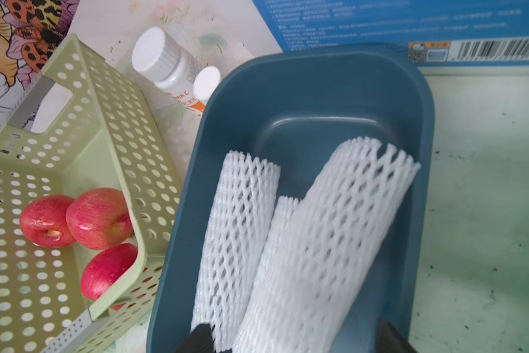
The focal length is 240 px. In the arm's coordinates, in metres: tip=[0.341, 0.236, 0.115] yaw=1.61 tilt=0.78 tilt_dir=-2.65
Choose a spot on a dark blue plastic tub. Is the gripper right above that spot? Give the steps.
Dark blue plastic tub: at (298, 102)
Where the gripper would land: (329, 308)
Error right in the picture ≈ -0.036 m
Error up in the picture ≈ 0.154 m
Picture right, in the arm's axes = (cos(yaw), sin(yaw)) = (cos(1.61), sin(1.61)) = (-0.039, 0.999)
Picture up, in the arm's axes = (-sin(yaw), cos(yaw)) = (-0.999, -0.039)
Move = error right * picture right + error up * picture up = -0.036 * (-0.039, 0.999) + 0.154 * (-0.999, -0.039) = (-0.152, -0.042) m
Target = tip + move = (0.341, 0.236) + (-0.152, -0.042) = (0.189, 0.194) m
Length of the move = sqrt((-0.152)^2 + (-0.042)^2) = 0.158 m
Lined up (within 0.02 m)? 0.158 >= 0.02, so no
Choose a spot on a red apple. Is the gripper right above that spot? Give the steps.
Red apple: at (45, 230)
Where the gripper would land: (329, 308)
Error right in the picture ≈ -0.339 m
Error up in the picture ≈ 0.051 m
Picture right, in the arm's axes = (cos(yaw), sin(yaw)) = (cos(1.61), sin(1.61)) = (-0.039, 0.999)
Picture up, in the arm's axes = (-sin(yaw), cos(yaw)) = (-0.999, -0.039)
Move = error right * picture right + error up * picture up = -0.339 * (-0.039, 0.999) + 0.051 * (-0.999, -0.039) = (-0.038, -0.341) m
Target = tip + move = (0.341, 0.236) + (-0.038, -0.341) = (0.303, -0.105) m
Length of the move = sqrt((-0.038)^2 + (-0.341)^2) = 0.343 m
Lined up (within 0.02 m)? 0.343 >= 0.02, so no
